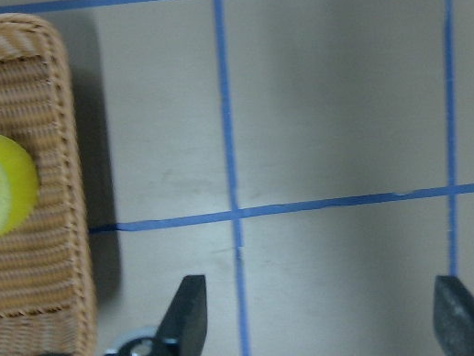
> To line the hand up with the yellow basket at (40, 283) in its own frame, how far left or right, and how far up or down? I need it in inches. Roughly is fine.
left: 11, down: 5
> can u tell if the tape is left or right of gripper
left
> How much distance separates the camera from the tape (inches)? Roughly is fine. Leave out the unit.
16
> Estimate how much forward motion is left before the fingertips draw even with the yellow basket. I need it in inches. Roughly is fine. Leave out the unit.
11
